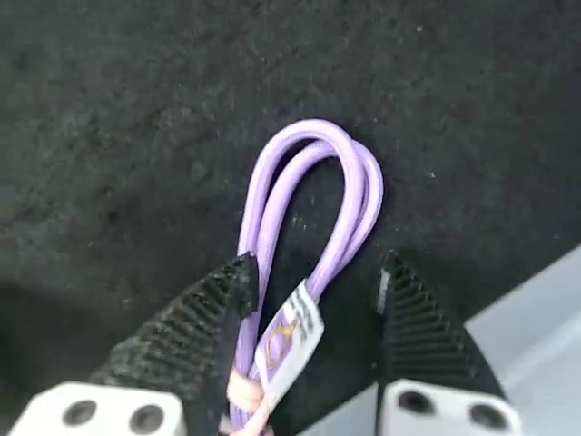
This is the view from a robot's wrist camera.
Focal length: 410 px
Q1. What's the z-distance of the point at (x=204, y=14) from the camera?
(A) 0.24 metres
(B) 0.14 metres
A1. (B) 0.14 metres

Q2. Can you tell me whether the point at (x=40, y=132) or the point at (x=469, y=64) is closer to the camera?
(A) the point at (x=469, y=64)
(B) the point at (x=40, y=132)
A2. (A) the point at (x=469, y=64)

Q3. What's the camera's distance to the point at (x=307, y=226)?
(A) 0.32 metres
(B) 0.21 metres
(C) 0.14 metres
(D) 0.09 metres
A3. (C) 0.14 metres

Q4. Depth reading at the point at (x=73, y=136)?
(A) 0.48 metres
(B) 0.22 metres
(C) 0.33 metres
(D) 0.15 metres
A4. (D) 0.15 metres

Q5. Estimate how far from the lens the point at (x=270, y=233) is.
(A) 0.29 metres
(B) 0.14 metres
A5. (B) 0.14 metres

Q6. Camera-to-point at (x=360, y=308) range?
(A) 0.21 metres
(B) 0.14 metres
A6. (B) 0.14 metres

